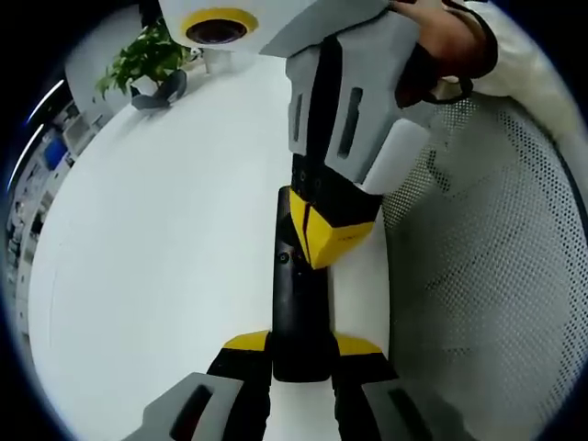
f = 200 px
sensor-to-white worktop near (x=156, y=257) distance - 15.0 cm
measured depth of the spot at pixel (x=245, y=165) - 20.0 cm
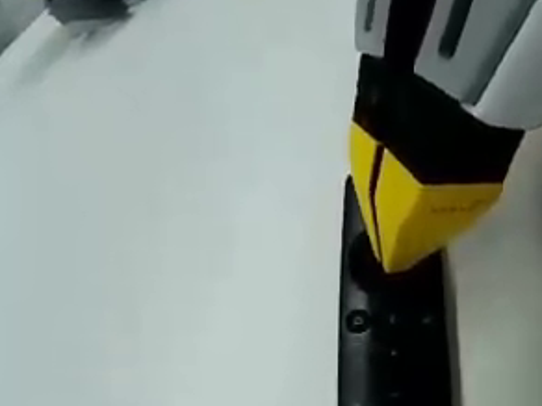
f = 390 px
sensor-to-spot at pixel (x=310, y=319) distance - 15.0 cm
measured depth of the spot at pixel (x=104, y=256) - 20.9 cm
